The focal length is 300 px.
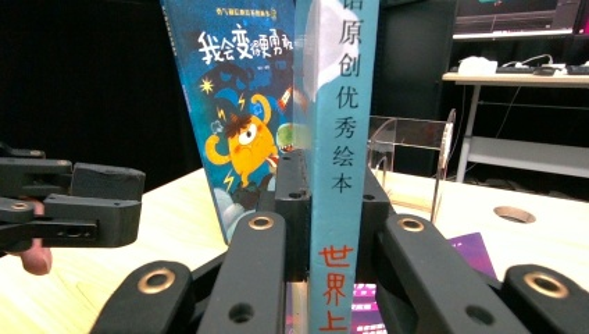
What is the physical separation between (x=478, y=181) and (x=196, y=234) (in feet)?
6.61

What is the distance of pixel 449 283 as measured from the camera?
0.05m

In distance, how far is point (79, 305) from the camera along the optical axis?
29.5 centimetres

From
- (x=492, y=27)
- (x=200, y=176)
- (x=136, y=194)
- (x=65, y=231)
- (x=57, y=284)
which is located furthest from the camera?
(x=492, y=27)

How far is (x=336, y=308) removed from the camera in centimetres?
7.7

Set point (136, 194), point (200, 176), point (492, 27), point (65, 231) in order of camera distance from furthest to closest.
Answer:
point (492, 27) → point (200, 176) → point (136, 194) → point (65, 231)

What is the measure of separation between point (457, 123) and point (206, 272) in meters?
1.99

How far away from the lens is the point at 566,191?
1715 mm

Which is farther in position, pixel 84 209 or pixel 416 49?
pixel 416 49

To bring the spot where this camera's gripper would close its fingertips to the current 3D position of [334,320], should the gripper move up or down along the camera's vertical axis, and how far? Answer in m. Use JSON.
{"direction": "down", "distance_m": 0.033}

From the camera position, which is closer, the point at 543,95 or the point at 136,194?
the point at 136,194

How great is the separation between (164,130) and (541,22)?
179.4cm

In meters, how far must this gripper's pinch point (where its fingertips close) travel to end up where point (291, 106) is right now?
0.36

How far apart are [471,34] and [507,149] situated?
64.4 cm

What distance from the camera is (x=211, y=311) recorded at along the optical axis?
0.05 meters

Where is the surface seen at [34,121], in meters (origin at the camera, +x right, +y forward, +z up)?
(-0.799, 0.922, 0.139)

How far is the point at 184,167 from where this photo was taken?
55.28 inches

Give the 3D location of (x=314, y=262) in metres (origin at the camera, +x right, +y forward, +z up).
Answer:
(0.005, 0.074, -0.023)

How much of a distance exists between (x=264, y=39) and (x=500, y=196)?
0.44m

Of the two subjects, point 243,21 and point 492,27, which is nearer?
point 243,21

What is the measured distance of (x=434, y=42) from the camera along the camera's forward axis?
1.51m

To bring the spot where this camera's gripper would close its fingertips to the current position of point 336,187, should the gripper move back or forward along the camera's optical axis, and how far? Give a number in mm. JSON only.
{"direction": "back", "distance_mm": 44}

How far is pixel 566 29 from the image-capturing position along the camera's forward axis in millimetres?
1369

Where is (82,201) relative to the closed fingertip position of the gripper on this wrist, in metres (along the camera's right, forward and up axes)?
(-0.114, 0.037, -0.010)

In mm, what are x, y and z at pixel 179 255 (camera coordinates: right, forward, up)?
(-137, 363, -107)

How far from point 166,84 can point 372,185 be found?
4.449 ft

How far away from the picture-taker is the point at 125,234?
156mm
